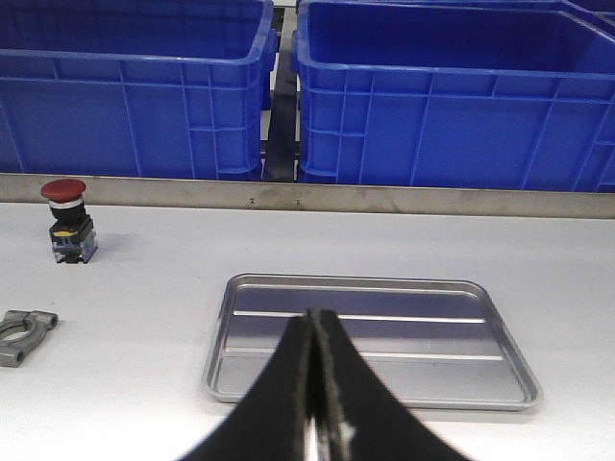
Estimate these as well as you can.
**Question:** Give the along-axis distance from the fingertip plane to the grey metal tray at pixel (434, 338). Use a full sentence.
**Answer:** The approach depth from the fingertips to the grey metal tray at pixel (434, 338) is about 9.1 in.

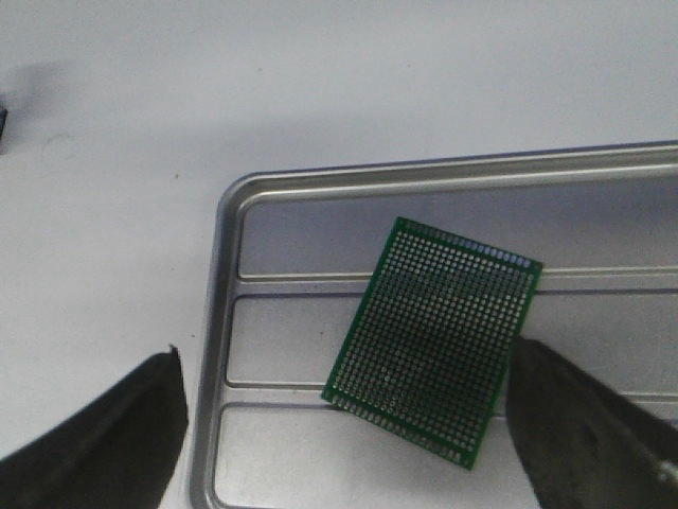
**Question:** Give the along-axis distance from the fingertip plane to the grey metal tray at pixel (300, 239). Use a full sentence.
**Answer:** The approach depth from the fingertips to the grey metal tray at pixel (300, 239) is about 4.7 in.

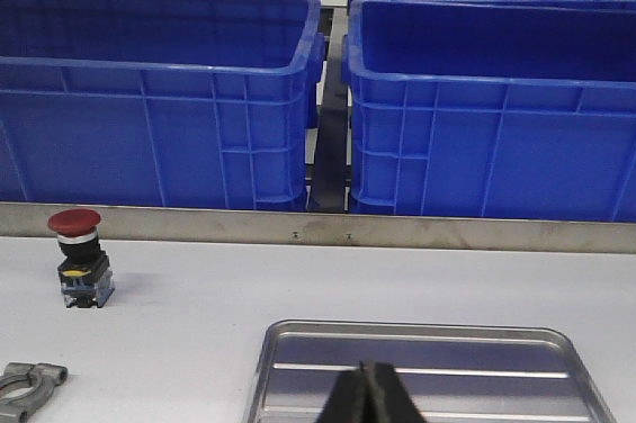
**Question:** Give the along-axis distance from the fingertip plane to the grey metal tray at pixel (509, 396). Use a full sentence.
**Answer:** The approach depth from the fingertips to the grey metal tray at pixel (509, 396) is about 9.1 in.

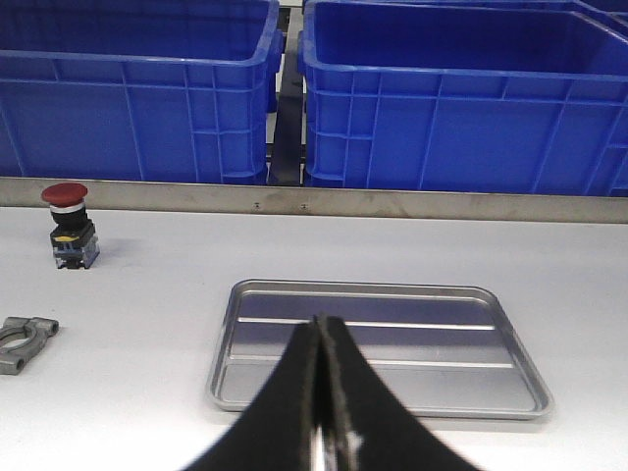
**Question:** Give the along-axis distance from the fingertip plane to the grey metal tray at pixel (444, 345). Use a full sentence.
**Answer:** The approach depth from the fingertips to the grey metal tray at pixel (444, 345) is about 9.1 in.

